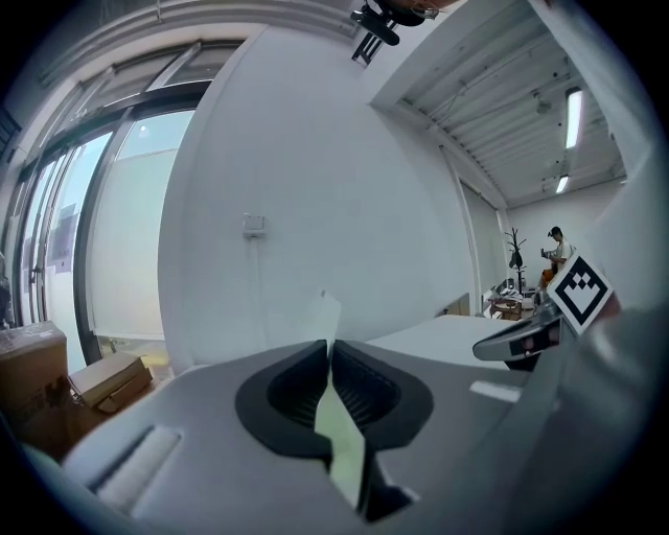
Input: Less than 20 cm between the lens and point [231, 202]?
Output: no
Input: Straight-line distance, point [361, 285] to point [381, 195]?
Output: 52.6 cm
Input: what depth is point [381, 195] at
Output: 83.5 cm
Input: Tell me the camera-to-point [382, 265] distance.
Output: 77.2 cm
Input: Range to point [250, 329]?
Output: 51.4 cm
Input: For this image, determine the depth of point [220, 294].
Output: 48.8 cm
